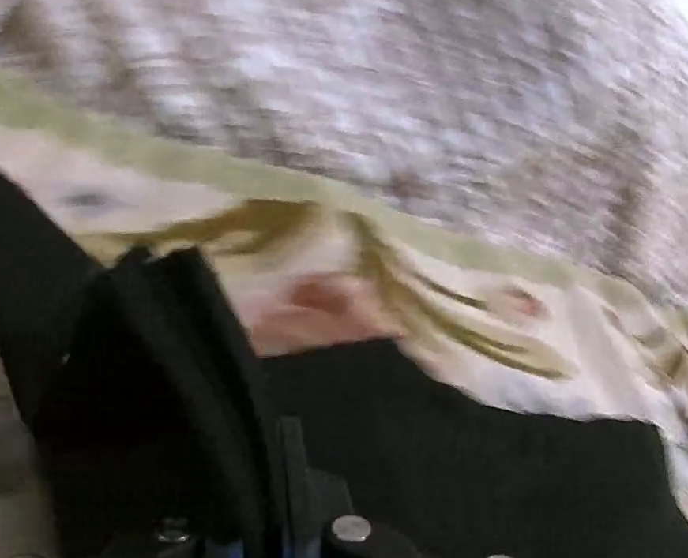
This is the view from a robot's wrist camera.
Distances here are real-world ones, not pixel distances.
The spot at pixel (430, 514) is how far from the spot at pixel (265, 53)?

41.1 cm

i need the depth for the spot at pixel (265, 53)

42.9 cm

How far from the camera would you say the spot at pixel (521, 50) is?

47.4 cm

